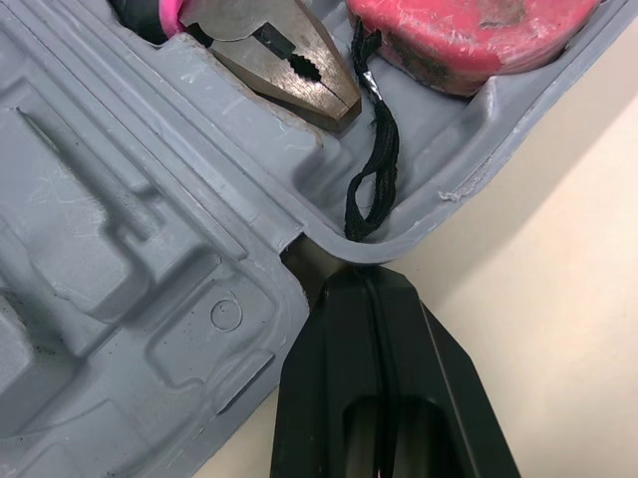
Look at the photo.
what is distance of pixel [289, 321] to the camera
8.2 centimeters.

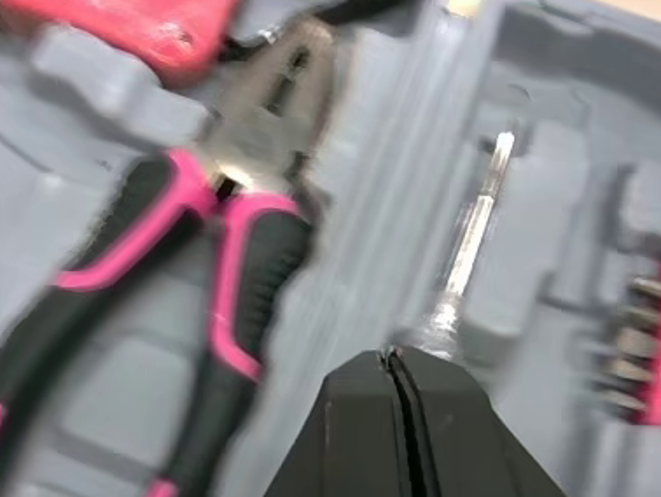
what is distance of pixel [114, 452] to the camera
14.8 centimeters.

